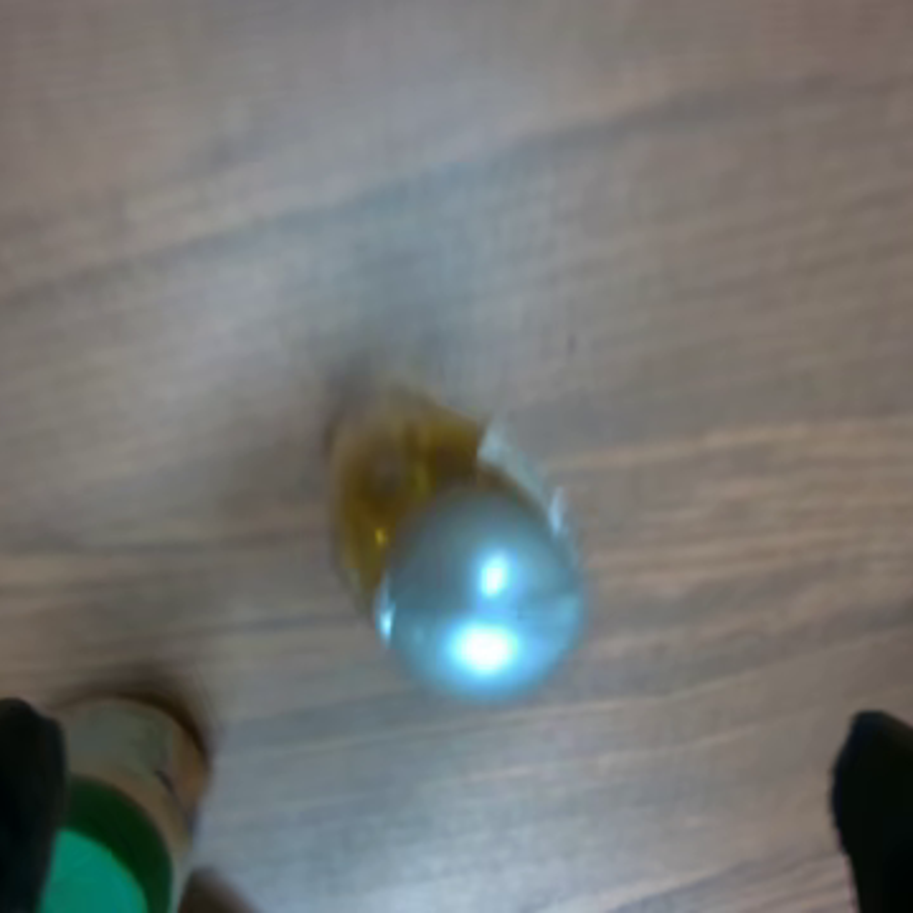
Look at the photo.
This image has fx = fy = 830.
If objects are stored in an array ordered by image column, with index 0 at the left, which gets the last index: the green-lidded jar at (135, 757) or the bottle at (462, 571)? the bottle
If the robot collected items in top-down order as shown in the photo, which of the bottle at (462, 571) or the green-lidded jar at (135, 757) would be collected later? the green-lidded jar
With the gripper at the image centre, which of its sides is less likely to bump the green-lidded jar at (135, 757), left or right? right
